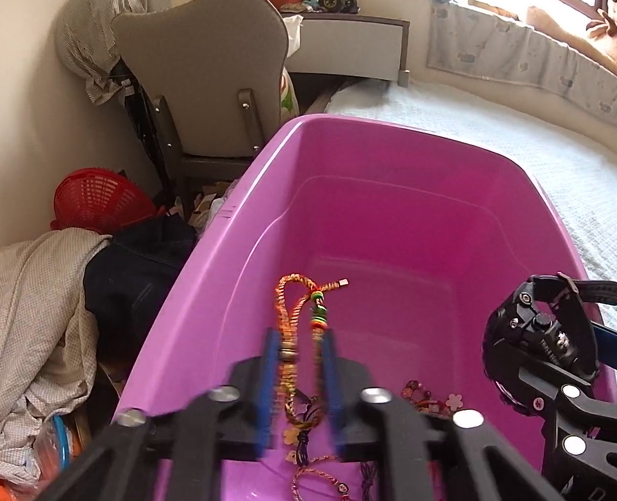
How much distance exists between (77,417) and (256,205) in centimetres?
64.9

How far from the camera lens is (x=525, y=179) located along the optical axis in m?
0.23

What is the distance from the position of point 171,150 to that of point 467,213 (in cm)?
82.5

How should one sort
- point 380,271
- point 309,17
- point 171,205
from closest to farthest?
point 380,271 < point 309,17 < point 171,205

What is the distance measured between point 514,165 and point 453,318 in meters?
0.19

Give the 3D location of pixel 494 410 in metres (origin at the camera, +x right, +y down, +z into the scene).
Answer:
(0.167, 0.139, 0.204)

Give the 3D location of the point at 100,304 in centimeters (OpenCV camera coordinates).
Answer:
(-38.4, 9.8, 45.8)

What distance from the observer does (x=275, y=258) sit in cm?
25.8

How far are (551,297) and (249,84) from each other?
691 millimetres

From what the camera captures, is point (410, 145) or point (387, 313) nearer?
point (410, 145)

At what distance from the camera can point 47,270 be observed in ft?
1.59

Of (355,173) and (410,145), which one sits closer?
(410,145)

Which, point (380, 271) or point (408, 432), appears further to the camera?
point (380, 271)

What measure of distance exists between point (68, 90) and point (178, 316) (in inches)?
41.53

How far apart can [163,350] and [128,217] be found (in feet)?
2.50

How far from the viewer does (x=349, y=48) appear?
74.3 centimetres

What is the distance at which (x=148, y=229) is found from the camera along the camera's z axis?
0.66 meters

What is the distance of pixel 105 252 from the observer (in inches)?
21.33

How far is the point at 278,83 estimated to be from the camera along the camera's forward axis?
62.1 centimetres

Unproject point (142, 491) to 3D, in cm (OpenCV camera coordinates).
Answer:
(-3.8, 5.5, 4.5)

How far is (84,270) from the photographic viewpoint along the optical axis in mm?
495

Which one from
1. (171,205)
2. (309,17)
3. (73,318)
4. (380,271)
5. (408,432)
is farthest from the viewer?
(171,205)

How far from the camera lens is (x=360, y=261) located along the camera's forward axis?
384 mm
